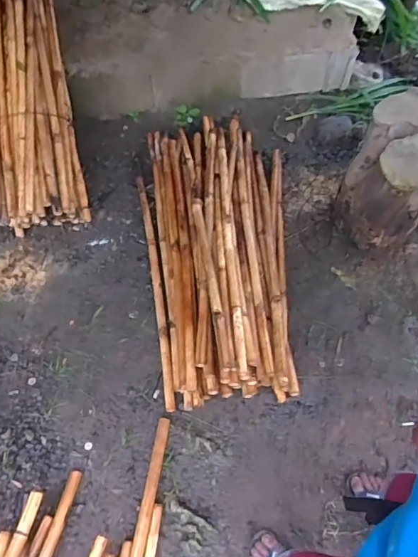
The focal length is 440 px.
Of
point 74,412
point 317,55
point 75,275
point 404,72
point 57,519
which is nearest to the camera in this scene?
point 57,519

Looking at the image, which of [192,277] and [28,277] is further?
[28,277]

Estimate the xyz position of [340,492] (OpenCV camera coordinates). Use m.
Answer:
(0.386, 0.627, 1.263)

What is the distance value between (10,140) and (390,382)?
159.2cm

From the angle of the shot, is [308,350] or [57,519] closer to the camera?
[57,519]

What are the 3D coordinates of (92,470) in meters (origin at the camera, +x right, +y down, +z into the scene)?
(-0.353, 0.584, 1.327)

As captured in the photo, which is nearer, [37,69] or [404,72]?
[37,69]

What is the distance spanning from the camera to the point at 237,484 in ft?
4.250

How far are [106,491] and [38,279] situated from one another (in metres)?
0.833

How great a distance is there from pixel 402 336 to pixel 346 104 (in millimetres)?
1248

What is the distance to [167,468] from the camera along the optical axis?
4.312 feet

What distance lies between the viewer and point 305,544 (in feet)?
3.885

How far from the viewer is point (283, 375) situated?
1.349 metres

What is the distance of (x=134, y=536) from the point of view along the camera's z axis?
45.67 inches

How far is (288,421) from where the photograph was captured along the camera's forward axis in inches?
54.26

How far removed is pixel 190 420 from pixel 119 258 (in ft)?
2.304

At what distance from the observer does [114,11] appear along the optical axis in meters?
2.142

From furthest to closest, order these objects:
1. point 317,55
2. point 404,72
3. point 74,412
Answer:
point 404,72 → point 317,55 → point 74,412

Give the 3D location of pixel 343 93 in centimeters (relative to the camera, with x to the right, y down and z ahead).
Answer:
(65.9, -90.1, 222.1)

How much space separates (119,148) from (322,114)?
97.9 cm

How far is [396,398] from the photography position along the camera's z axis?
141.0cm

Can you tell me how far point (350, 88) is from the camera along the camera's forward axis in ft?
7.289

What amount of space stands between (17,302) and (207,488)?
950mm
